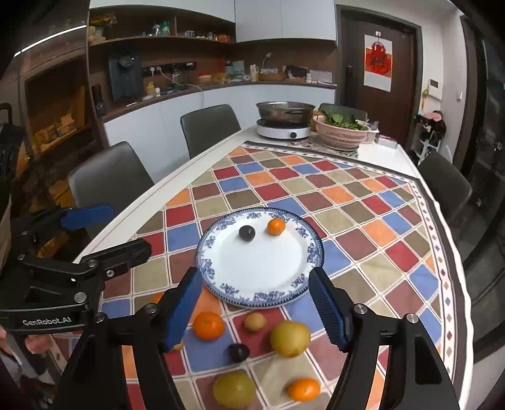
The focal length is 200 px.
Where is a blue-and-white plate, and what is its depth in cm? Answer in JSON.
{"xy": [262, 272], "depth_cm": 30.0}
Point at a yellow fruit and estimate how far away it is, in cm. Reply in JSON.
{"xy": [255, 322], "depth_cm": 22.0}
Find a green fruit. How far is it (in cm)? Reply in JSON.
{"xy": [290, 338], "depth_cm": 18.3}
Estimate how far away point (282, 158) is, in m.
0.631
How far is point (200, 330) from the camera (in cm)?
20.7
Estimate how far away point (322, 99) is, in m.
1.529
